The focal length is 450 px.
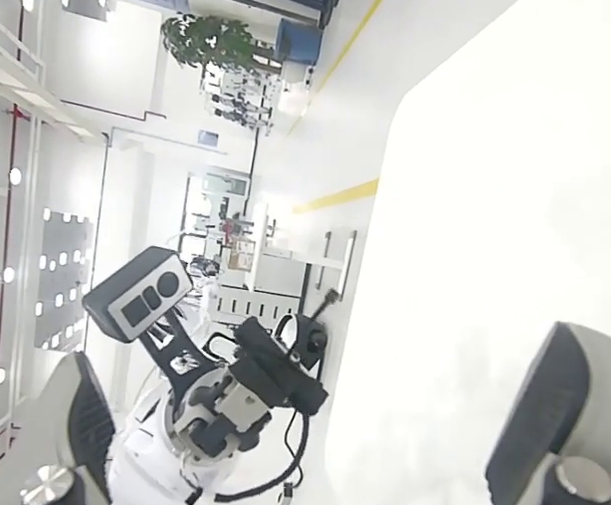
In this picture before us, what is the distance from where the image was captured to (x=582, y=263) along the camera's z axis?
0.28 meters

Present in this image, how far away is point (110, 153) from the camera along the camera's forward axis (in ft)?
23.96

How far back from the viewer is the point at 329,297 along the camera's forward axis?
3297 mm

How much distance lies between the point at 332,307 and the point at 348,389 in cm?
266.7

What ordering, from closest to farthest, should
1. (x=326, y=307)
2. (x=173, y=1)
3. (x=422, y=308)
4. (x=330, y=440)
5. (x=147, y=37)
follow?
(x=422, y=308)
(x=330, y=440)
(x=326, y=307)
(x=173, y=1)
(x=147, y=37)

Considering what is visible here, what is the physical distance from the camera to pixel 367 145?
10.255 ft

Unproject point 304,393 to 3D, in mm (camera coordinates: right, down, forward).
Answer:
(-1, 100, 295)

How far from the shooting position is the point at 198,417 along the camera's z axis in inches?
10.86

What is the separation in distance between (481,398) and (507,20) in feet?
1.13

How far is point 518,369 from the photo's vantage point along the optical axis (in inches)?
12.28

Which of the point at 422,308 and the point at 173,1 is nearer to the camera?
the point at 422,308

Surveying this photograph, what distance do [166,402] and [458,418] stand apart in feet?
0.80

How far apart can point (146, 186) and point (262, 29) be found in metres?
3.25

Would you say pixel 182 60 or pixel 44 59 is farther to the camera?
pixel 44 59

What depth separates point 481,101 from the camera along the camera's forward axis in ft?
1.52

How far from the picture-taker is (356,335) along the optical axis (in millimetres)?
666

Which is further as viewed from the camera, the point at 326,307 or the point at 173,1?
the point at 173,1

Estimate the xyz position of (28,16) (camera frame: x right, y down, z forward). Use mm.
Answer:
(-3910, -3207, 6892)

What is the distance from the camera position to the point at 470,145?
1.514ft

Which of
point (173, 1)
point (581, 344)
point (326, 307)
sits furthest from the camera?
point (173, 1)

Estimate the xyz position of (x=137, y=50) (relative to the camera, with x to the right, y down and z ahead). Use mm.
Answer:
(-2455, -2843, 7051)

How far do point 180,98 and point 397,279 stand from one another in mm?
7283

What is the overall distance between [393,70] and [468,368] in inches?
112.20
